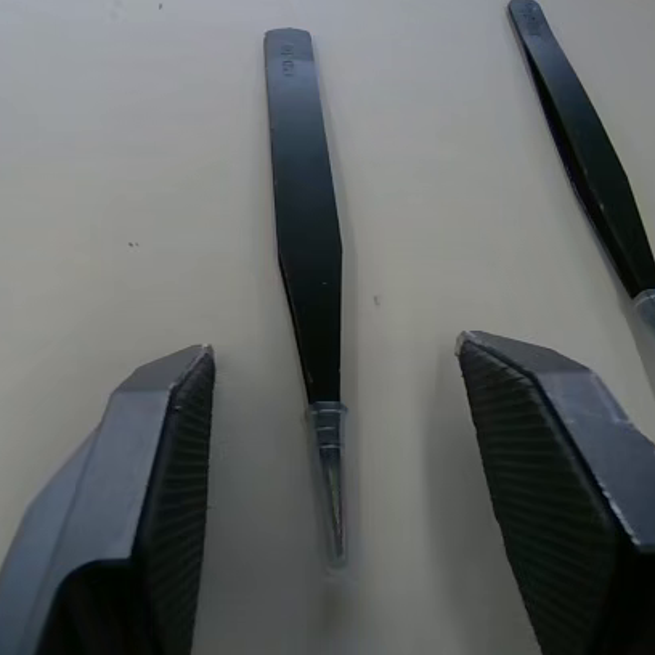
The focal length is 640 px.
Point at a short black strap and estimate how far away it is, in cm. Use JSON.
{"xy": [596, 175], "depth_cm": 12.7}
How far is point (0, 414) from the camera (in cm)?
9.4
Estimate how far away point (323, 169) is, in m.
0.120
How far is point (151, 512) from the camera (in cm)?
6.2
